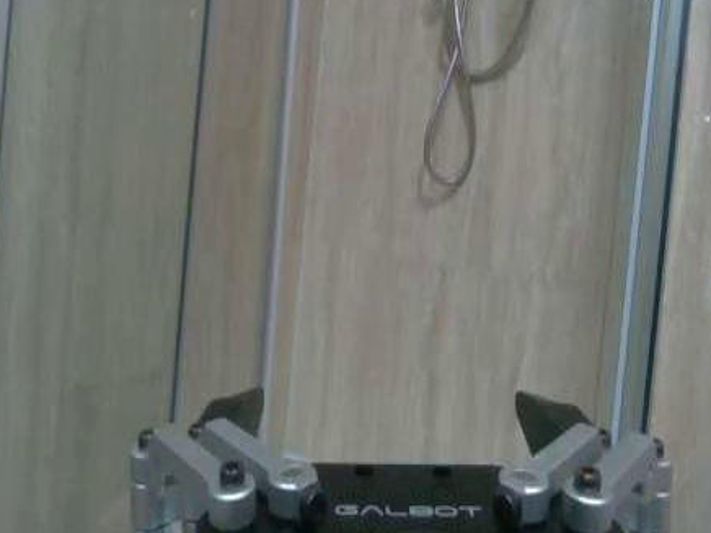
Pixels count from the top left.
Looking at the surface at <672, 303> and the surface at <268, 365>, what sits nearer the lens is the surface at <672, 303>.
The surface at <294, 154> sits 129.8 cm from the camera.
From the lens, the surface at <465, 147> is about 118.6 cm away.
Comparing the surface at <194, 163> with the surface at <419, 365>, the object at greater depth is the surface at <419, 365>.
